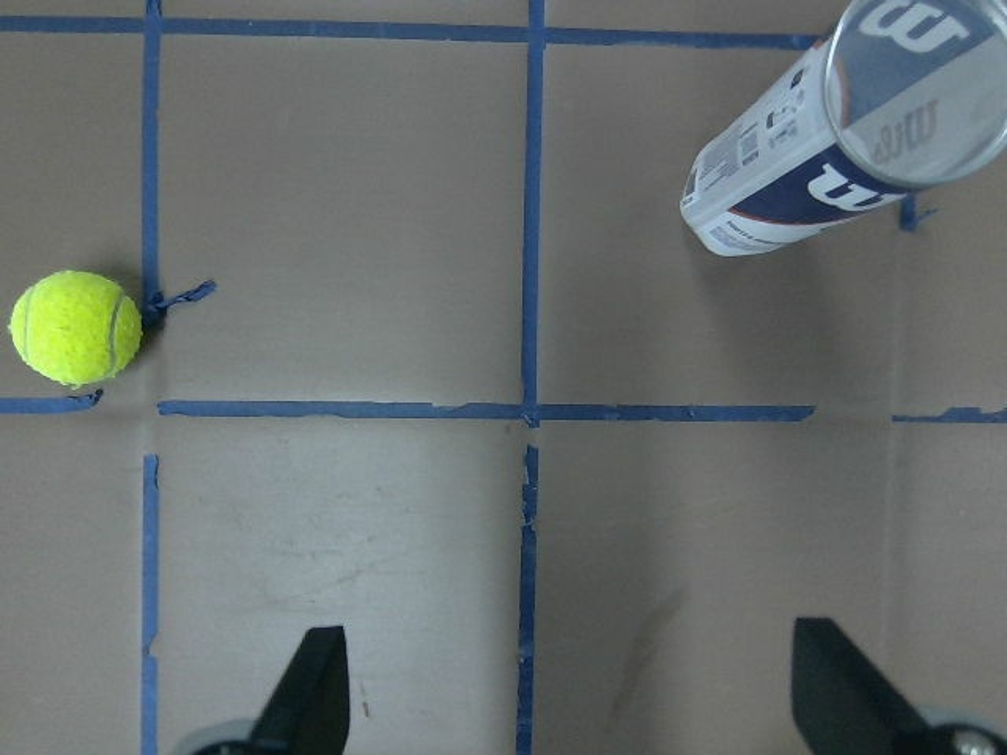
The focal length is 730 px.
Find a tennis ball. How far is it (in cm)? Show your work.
Pixel: (74, 329)
Edges: (34, 370), (120, 284)
Apparent size = √((120 - 34)² + (370 - 284)²) = 122 px
True size ≈ 6.6 cm
Depth = focal length · true size / apparent size = 730 · 6.6 / 122 = 39.5 cm
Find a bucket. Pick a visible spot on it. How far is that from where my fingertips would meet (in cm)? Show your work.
Where the fingertips would meet: pixel (564, 641), depth ≈ 16.0 cm
Bucket: pixel (817, 158), depth ≈ 29.5 cm
Ahead = object depth - fingertip depth = 29.5 - 16.0 = 13.5 cm
Right of the fingertips ≈ 11.3 cm
Down from the fingertips ≈ -14.7 cm
Straight-line distance = √(ahead² + right² + down²) = √(13.5² + 11.3² + (-14.7)²) = 22.9 cm
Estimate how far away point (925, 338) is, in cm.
47.5
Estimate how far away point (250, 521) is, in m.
0.46
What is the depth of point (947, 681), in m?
0.48
